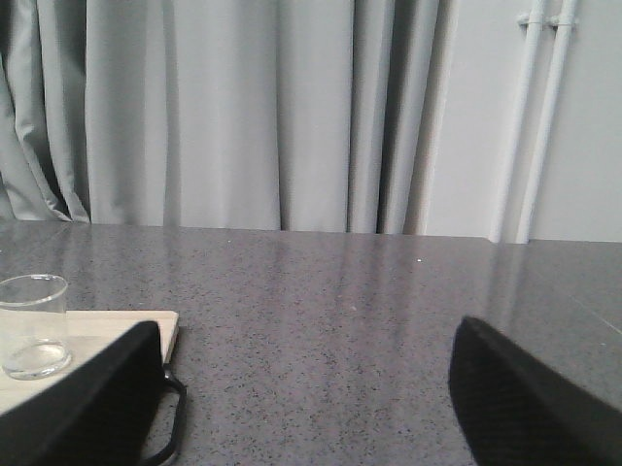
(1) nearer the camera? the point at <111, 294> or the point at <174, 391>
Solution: point at <174, 391>
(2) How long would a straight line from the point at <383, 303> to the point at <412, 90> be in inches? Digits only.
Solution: 14.5
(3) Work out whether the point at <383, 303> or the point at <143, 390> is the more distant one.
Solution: point at <383, 303>
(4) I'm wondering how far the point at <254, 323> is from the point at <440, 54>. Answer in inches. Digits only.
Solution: 20.4
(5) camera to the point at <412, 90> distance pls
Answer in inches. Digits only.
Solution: 29.3
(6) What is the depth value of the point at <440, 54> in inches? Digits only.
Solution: 29.2
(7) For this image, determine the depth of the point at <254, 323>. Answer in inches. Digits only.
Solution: 18.7
